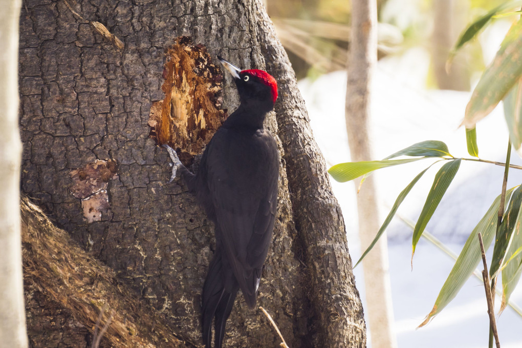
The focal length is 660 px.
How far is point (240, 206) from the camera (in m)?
1.026
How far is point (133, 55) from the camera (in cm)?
102.7
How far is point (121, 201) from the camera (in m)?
1.010
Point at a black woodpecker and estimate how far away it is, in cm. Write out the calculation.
Pixel: (238, 198)
Endpoints: (219, 346), (251, 70)
Size in pixels = sqrt((251 - 219)^2 + (346 - 70)^2) = 278 px
True size ≈ 43.2 cm
Depth = focal length * true size / size in pixels = 660 * 43.2 / 278 = 102.6 cm
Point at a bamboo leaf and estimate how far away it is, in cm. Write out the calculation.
Pixel: (468, 259)
Endpoints: (420, 326), (513, 187)
Size in pixels = sqrt((513 - 420)^2 + (326 - 187)^2) = 167 px
True size ≈ 22.7 cm
Depth = focal length * true size / size in pixels = 660 * 22.7 / 167 = 89.7 cm
